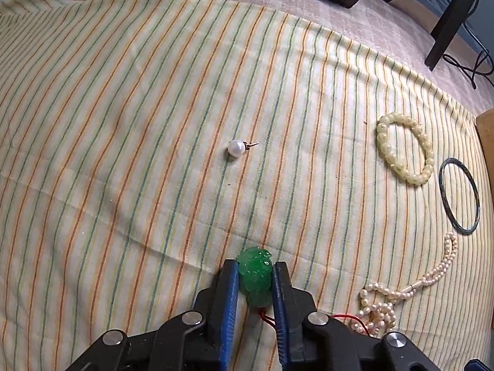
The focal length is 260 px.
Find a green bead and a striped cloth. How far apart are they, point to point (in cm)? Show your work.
Green bead: at (255, 265), depth ~ 11.5 cm
Striped cloth: at (83, 197), depth ~ 10.6 cm
Offset in the image plane ~ 8.8 cm
Depth offset = 11.5 - 10.6 = 0.9 cm
Distance = sqrt(offset in the image plane**2 + depth offset**2) = sqrt(8.8**2 + 0.9**2) = 8.8 cm
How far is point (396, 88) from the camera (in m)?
0.18
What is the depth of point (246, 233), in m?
0.12
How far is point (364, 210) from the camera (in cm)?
14.4
